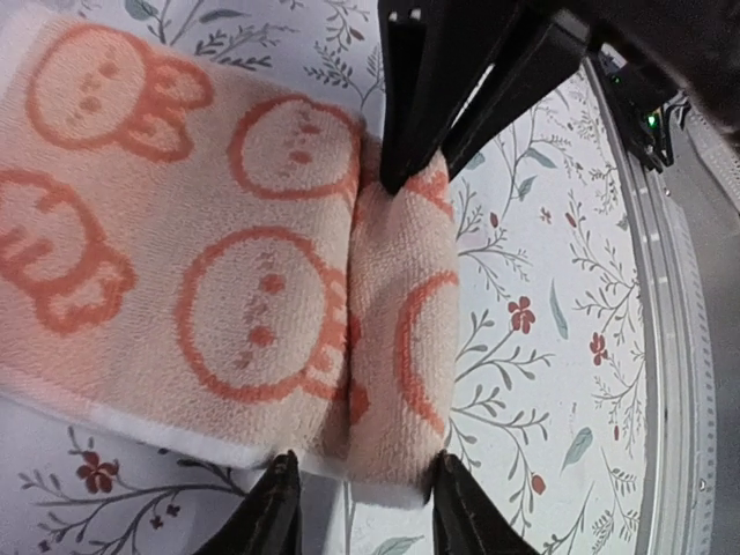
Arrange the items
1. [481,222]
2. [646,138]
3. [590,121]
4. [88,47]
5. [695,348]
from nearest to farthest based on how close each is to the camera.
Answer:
[88,47], [481,222], [695,348], [590,121], [646,138]

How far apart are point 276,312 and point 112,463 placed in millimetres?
68

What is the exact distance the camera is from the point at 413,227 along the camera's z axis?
4.50 inches

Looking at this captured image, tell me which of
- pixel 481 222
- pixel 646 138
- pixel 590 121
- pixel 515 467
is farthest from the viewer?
pixel 646 138

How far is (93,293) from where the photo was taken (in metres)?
0.091

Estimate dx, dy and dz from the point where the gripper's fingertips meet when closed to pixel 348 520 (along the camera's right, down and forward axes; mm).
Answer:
(-6, 29, 17)

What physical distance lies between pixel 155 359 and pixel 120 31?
12.2cm

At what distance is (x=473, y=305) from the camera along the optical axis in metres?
0.162

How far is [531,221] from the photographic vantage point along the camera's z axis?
0.199 meters

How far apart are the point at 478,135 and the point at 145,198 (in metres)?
0.107

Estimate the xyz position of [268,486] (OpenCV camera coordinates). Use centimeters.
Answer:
(-2.1, 4.6, 7.4)

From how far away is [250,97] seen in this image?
128 millimetres

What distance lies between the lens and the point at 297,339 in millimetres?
103

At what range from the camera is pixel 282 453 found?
91mm

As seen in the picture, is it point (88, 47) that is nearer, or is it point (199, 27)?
point (88, 47)

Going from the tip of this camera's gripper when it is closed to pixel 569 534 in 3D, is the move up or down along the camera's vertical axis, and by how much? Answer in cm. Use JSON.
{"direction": "down", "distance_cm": 7.2}

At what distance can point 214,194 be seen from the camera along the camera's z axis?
113 mm

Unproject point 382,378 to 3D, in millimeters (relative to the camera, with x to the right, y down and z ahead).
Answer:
(4, 28, 100)

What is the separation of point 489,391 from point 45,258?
0.164m

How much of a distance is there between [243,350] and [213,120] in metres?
0.078

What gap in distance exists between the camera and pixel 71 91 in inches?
3.92

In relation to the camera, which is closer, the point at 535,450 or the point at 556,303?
the point at 535,450

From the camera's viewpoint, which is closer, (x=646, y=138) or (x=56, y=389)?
(x=56, y=389)

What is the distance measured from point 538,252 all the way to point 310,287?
0.444 ft

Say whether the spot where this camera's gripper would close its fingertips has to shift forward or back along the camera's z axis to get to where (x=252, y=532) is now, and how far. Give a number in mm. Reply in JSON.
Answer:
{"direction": "back", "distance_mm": 35}

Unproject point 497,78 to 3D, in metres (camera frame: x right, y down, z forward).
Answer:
(0.041, -0.061, 0.109)

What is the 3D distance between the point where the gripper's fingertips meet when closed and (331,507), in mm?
31
